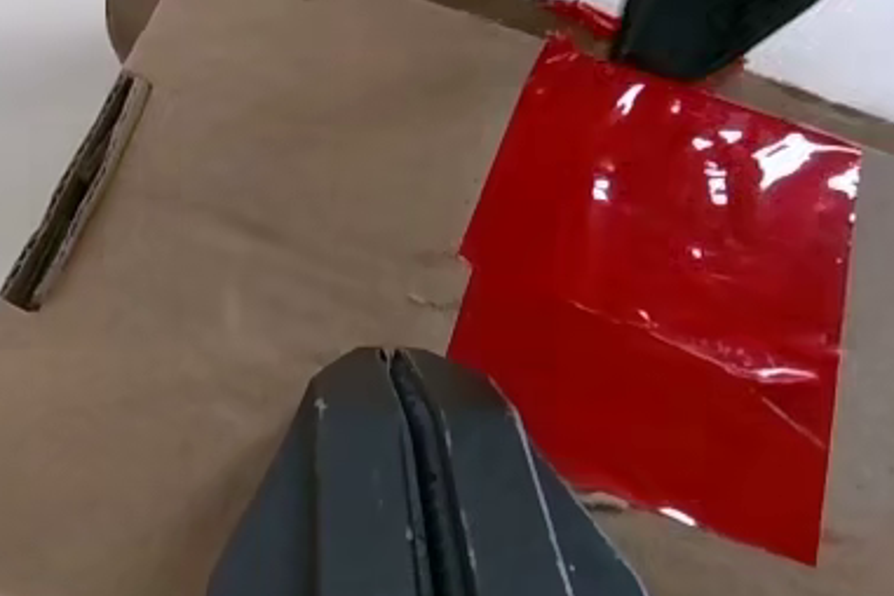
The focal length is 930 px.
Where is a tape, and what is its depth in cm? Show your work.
Location: (686, 287)
Opposite edges: (467, 228), (841, 352)
Span in the image = sqrt((841 - 467)**2 + (352 - 228)**2) = 394 px
Actual span ~ 4.6 cm
Distance from the camera = focal length * actual span / span in the image = 930 * 4.6 / 394 = 10.9 cm
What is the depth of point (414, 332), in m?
0.105
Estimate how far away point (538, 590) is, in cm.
6.0
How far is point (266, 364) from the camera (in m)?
0.102
